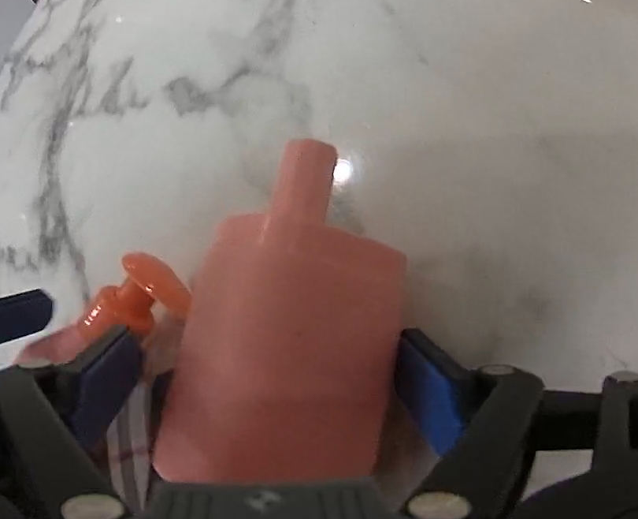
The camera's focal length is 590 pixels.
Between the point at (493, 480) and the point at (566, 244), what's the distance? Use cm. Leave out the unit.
10
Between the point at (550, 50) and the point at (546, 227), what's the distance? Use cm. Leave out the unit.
6
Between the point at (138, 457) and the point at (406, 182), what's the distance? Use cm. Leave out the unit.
13
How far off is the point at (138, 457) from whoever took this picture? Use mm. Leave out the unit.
197
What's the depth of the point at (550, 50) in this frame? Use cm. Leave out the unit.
16
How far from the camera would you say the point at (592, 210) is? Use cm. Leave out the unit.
15
